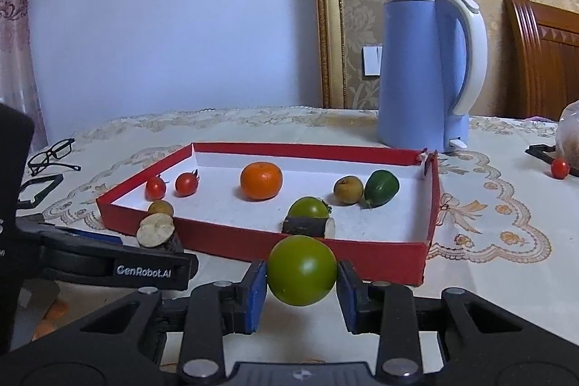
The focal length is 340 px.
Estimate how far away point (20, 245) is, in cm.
11.1
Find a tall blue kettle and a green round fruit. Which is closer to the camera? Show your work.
Tall blue kettle: pixel (435, 36), depth ≈ 41.1 cm
Green round fruit: pixel (301, 266), depth ≈ 13.3 cm
Comparison: 13.3 < 41.1
Answer: green round fruit
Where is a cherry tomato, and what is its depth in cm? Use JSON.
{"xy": [187, 182], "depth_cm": 37.1}
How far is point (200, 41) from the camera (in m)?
1.05
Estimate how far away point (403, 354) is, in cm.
6.1
